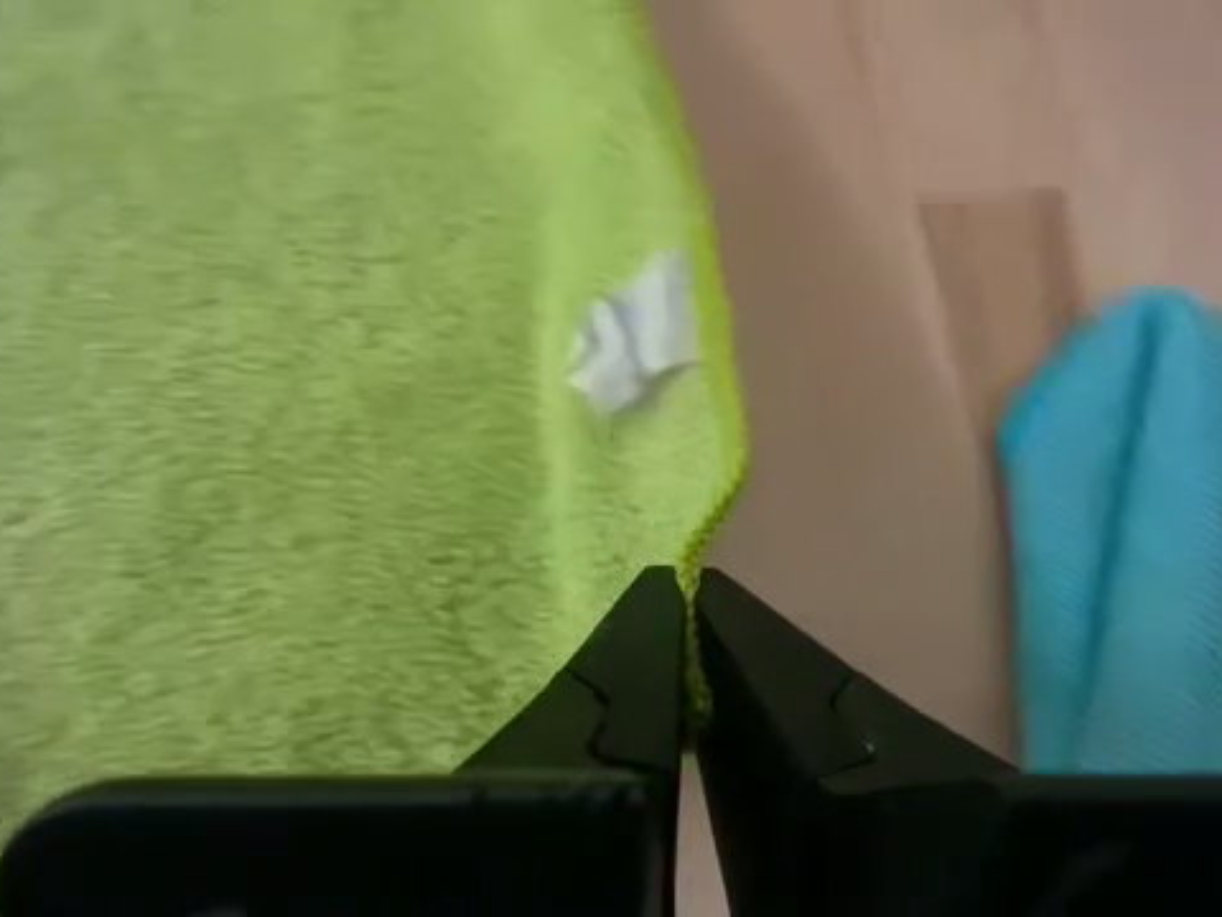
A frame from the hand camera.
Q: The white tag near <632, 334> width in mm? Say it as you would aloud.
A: twenty-six millimetres
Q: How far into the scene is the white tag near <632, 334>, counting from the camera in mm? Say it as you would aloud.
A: one hundred forty-four millimetres
